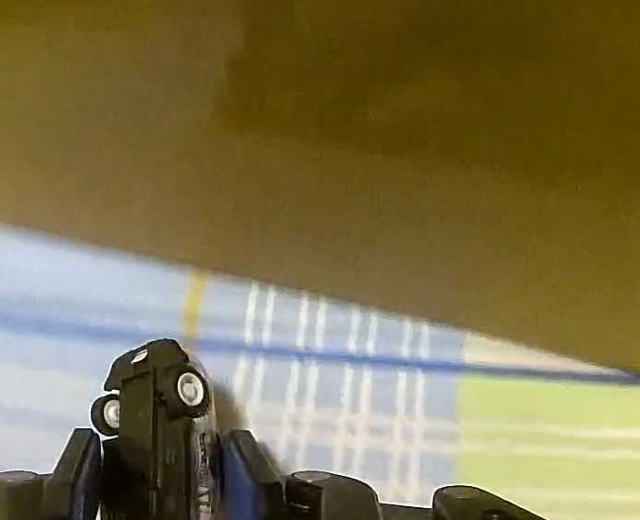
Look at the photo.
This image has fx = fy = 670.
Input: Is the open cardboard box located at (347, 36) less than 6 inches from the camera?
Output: yep
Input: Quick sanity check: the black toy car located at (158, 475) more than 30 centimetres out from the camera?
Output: nope
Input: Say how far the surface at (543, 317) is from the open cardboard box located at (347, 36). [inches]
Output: The direct distance between the surface at (543, 317) and the open cardboard box located at (347, 36) works out to 3.6 inches.
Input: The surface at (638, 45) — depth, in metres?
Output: The surface at (638, 45) is at a depth of 0.088 metres.
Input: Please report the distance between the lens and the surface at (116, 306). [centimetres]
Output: Along the camera's viewing axis, the surface at (116, 306) is 18.7 centimetres out.
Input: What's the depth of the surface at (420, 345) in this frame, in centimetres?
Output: The camera is separated from the surface at (420, 345) by 18.3 centimetres.
